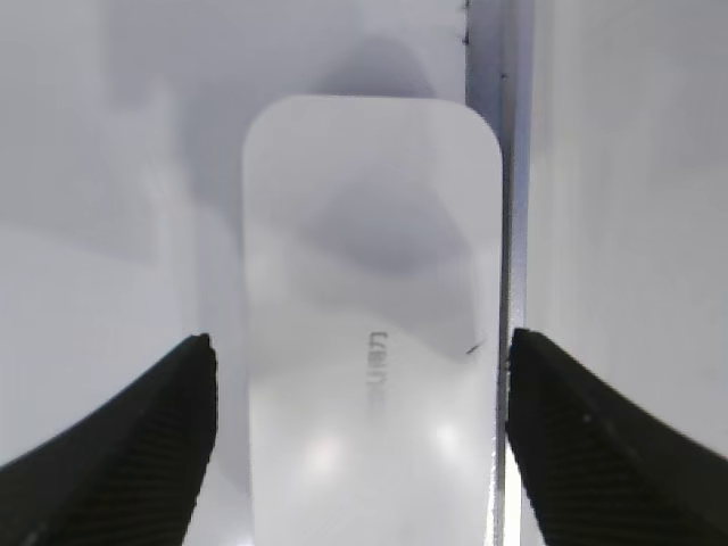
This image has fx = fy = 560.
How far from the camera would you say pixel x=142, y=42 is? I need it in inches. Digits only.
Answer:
6.0
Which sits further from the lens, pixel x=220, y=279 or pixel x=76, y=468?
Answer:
pixel x=220, y=279
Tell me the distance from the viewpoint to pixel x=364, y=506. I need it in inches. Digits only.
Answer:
6.1
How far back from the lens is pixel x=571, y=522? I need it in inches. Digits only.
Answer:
3.6
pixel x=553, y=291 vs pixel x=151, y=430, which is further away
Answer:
pixel x=553, y=291
